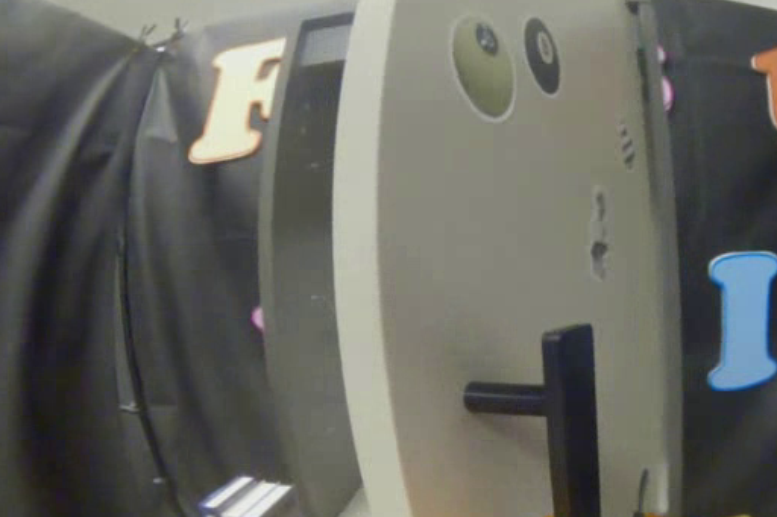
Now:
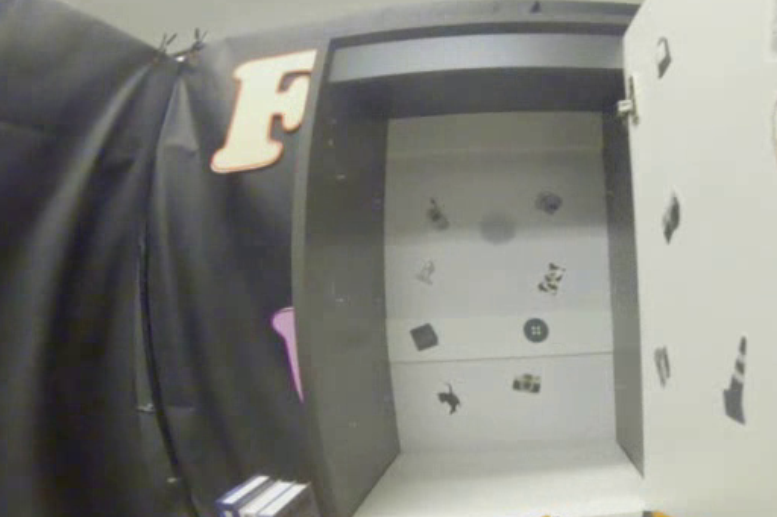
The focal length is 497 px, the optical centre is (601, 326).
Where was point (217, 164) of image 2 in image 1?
[196, 155]
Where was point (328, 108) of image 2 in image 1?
[300, 93]
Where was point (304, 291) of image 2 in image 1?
[273, 289]
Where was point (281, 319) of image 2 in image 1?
[257, 316]
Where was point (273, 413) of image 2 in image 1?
[256, 412]
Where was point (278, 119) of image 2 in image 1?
[256, 107]
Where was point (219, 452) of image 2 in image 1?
[203, 452]
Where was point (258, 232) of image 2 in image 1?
[238, 225]
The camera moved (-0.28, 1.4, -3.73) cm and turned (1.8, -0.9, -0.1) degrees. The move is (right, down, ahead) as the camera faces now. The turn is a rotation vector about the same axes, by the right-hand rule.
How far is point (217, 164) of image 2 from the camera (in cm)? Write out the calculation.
In image 1: (196, 155)
Lens distortion: too large to triangulate
Estimated depth ≈ 75.8 cm
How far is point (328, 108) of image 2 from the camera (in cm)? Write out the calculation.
In image 1: (300, 93)
Lens distortion: too large to triangulate
Estimated depth ≈ 44.7 cm
